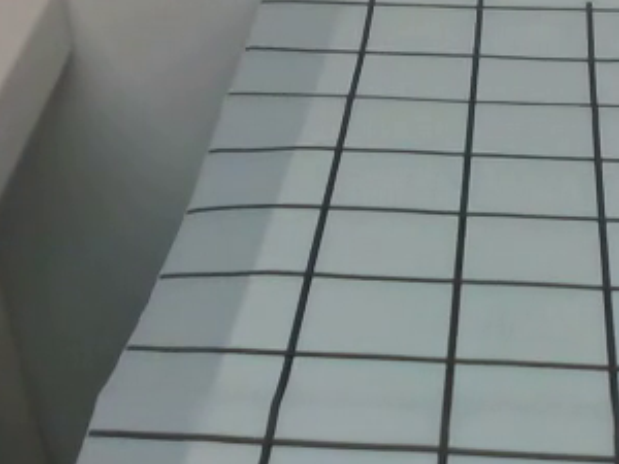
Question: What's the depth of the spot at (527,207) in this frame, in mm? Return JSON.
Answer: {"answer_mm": 476}

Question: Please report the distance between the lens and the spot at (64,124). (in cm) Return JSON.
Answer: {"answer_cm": 66.9}

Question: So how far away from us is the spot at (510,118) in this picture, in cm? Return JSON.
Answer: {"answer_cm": 53.3}

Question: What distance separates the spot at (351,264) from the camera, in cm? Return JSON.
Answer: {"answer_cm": 45.2}

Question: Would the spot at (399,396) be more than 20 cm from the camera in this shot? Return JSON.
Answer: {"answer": true}

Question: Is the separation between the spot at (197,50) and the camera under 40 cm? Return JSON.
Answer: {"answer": false}

